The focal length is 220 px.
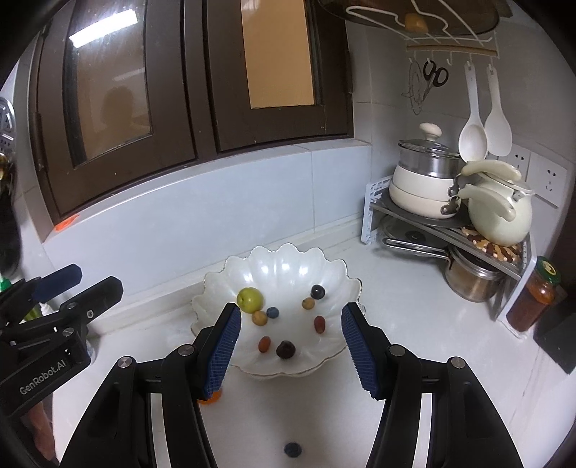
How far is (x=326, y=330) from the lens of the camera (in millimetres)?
344

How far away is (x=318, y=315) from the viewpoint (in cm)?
36.0

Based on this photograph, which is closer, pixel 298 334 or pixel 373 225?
pixel 298 334

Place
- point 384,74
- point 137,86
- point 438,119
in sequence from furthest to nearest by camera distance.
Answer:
1. point 384,74
2. point 438,119
3. point 137,86

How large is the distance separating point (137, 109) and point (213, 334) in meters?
0.442

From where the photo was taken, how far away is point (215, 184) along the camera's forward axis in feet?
1.197

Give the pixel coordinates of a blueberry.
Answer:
[292,450]

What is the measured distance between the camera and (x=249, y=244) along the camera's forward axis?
46.0 cm

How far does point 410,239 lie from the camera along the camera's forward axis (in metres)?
0.510

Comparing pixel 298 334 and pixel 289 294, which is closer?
pixel 298 334

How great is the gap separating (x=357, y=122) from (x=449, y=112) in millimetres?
246

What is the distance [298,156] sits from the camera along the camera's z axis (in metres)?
0.416

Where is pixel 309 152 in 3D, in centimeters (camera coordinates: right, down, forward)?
(3.6, -19.4, 42.3)

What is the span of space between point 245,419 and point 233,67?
59.7 cm

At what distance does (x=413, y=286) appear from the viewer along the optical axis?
41.9 centimetres

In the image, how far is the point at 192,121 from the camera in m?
0.340

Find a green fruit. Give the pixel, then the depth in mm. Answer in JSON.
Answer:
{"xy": [250, 300], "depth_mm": 369}

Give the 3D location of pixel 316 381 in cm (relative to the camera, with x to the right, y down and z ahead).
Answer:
(3.8, 19.7, 28.3)
